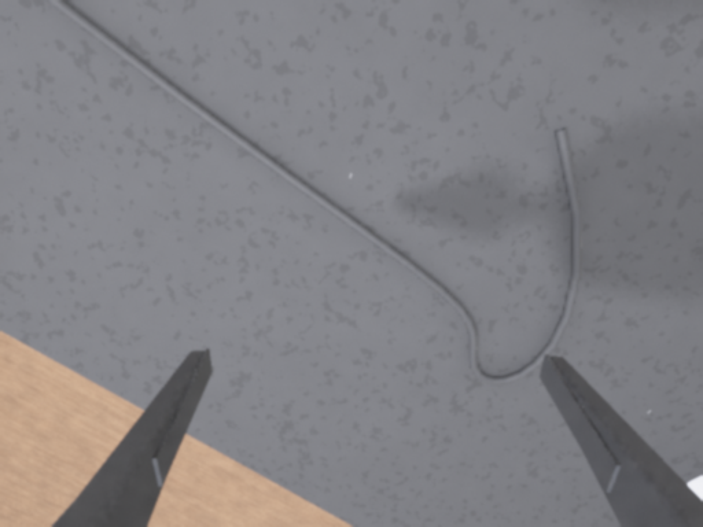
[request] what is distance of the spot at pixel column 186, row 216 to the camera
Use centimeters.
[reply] About 30.3cm.
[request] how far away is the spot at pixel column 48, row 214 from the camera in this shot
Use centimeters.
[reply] About 30.6cm.
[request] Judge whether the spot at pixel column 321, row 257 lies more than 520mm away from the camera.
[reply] Nope.
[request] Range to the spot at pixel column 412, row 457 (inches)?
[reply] About 15.4in.
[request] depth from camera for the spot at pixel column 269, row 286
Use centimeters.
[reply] About 32.4cm.
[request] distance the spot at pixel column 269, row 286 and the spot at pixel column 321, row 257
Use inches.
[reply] About 1.8in.
